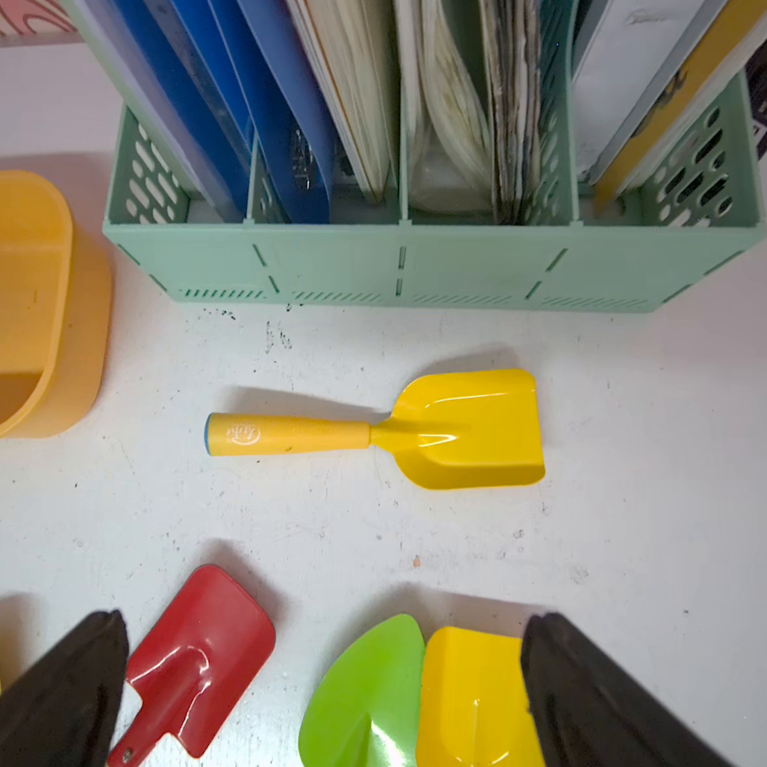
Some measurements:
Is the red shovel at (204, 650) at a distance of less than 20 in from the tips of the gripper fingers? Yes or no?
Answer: yes
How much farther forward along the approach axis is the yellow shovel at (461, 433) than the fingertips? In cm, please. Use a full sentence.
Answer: Projected onto the approach axis, the distance from the fingertips to the yellow shovel at (461, 433) comes to 17.8 cm.
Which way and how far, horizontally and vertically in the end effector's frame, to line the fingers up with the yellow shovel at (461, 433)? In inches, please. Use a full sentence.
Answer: It's 3.1 in to the right and 2.4 in down in the gripper's frame.
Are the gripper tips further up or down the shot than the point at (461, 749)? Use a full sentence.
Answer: In the shot, the gripper tips appear further up.
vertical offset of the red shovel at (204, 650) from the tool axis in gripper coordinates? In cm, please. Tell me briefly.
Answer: It's 16.4 cm down in the gripper's frame.
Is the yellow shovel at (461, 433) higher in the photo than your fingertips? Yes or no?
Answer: Yes.
